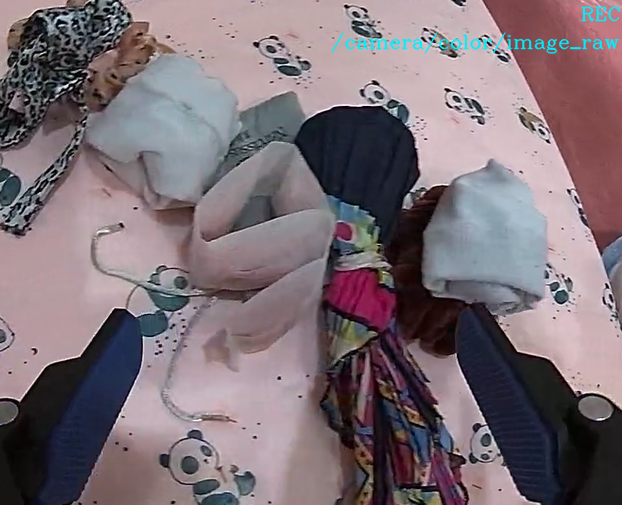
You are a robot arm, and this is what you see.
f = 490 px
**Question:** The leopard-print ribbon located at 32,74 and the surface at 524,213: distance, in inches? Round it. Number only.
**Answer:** 9

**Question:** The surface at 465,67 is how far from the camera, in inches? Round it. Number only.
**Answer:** 14

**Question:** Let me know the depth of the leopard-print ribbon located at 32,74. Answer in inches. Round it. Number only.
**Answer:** 7

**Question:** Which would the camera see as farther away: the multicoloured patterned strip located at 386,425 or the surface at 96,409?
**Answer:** multicoloured patterned strip located at 386,425

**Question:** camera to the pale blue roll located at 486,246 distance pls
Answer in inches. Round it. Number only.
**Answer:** 7

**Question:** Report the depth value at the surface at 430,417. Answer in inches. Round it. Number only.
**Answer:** 8

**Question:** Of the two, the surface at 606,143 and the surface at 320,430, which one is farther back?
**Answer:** surface at 606,143

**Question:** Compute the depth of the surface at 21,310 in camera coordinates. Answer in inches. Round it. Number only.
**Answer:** 7

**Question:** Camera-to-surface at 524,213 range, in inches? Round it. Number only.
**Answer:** 8

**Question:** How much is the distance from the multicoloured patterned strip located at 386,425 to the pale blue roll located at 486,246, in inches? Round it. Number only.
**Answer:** 3

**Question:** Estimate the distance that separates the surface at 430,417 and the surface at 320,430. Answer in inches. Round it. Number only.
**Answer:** 2

